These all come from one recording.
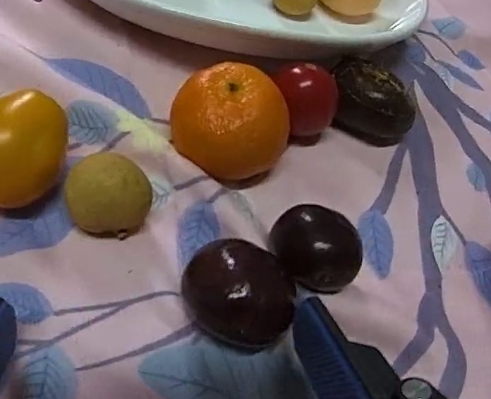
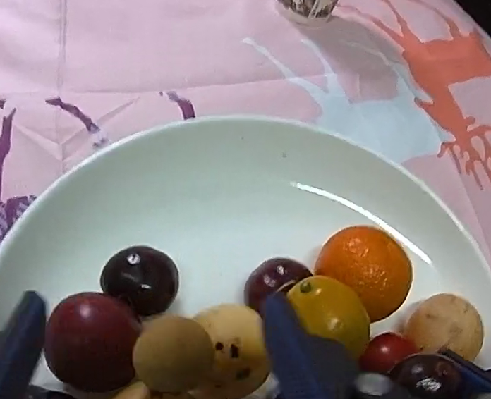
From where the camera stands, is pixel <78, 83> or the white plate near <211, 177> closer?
The white plate near <211, 177>
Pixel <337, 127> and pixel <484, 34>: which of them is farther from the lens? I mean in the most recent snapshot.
Pixel <484, 34>
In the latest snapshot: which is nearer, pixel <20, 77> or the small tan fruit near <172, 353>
The small tan fruit near <172, 353>
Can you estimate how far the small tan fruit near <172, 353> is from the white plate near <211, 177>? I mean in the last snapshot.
105 mm
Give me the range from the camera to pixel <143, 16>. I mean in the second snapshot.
319 mm
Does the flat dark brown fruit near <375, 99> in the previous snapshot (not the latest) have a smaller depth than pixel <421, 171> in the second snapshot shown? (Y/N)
Y
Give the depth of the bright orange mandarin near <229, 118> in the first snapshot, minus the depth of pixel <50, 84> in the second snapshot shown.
-114 mm
